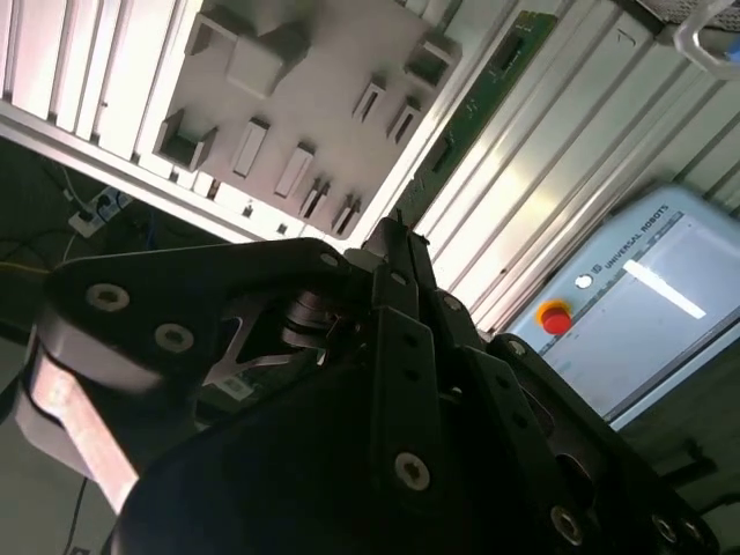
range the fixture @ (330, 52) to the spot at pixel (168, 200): 226 mm
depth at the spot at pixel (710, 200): 460 mm
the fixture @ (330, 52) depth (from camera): 389 mm
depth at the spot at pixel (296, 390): 79 mm
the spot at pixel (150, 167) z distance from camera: 454 mm
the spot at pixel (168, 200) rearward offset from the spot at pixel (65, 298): 405 mm
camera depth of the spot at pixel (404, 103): 409 mm
